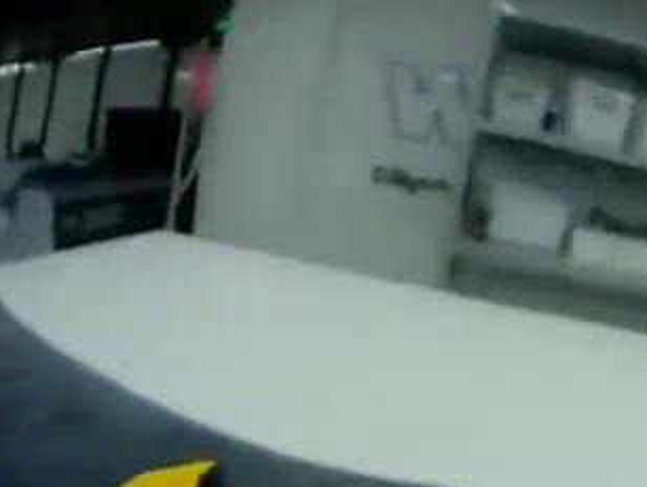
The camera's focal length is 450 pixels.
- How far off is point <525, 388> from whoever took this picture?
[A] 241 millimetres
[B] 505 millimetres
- B
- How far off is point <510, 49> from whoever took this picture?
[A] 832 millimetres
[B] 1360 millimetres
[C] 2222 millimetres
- C
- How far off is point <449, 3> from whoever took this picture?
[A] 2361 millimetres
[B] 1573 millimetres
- A
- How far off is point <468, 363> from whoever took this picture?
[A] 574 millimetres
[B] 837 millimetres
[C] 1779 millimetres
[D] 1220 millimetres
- A
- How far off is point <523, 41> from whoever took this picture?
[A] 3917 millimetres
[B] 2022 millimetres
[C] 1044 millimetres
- B
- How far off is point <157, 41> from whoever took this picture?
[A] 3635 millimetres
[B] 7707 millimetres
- A
